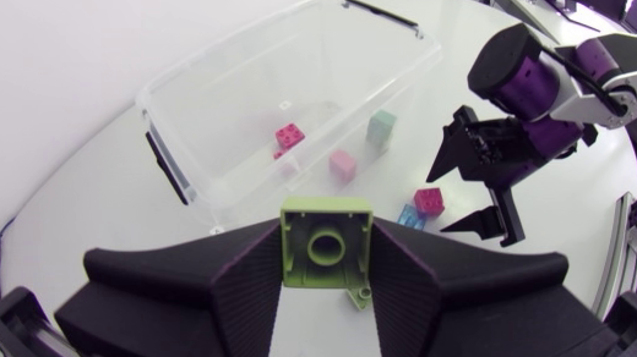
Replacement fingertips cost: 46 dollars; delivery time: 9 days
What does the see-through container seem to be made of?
Clear plastic
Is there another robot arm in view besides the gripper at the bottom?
Yes, there is.
quick q: the light green brick at (326, 240) farther from cam than the pink-red brick at (428, 199)? (yes/no)
No.
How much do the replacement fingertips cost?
The replacement fingertips cost 46 dollars.
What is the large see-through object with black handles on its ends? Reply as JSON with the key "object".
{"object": "storage bin"}
What's the camera depth reading for point (371, 160)?
The depth is 37.1cm.
